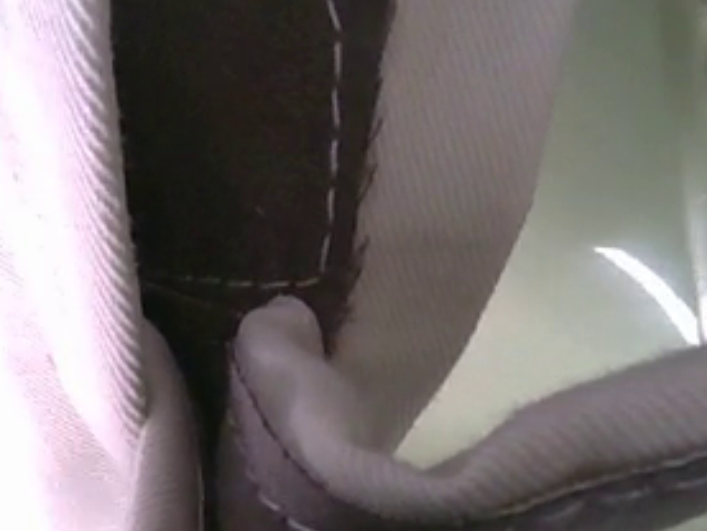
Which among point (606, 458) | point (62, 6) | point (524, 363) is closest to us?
point (606, 458)

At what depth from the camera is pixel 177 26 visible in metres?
0.091

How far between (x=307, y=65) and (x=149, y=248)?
2.3 centimetres

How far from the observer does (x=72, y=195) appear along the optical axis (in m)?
0.092

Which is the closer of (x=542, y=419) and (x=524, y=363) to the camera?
(x=542, y=419)

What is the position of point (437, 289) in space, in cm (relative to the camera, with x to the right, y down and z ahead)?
(0.8, 0.3, 10.5)

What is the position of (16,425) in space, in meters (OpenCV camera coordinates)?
(-0.048, 0.023, 0.138)

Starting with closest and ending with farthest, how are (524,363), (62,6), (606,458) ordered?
(606,458) < (62,6) < (524,363)

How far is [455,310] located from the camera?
0.108m

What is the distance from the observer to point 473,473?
0.064 metres

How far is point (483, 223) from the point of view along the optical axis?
0.105m

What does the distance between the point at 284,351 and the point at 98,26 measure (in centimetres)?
3.1

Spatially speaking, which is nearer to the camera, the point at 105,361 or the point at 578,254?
the point at 105,361

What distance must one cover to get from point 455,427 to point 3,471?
189mm

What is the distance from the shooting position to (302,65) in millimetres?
92

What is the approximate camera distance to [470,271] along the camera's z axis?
0.107m

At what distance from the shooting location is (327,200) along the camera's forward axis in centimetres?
9.7

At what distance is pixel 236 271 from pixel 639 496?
0.158ft

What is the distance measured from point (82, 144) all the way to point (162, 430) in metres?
0.027

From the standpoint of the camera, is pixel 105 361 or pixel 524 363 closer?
pixel 105 361

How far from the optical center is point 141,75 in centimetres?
9.3

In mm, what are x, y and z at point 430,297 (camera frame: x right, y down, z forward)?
(8, 3, 105)
